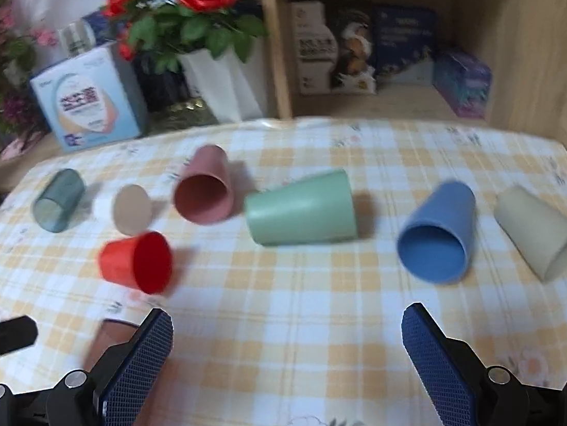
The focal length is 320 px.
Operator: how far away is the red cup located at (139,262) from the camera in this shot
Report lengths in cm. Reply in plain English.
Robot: It's 28.4 centimeters away.
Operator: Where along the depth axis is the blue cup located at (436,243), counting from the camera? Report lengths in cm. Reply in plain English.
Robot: 30.3 centimeters from the camera.
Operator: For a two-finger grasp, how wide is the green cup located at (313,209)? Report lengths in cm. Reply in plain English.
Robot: My estimate is 6.1 centimeters.
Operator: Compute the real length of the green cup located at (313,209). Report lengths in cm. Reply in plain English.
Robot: Approximately 10.3 centimeters.
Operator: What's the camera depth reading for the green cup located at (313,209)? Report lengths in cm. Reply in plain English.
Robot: About 29.8 centimeters from the camera.
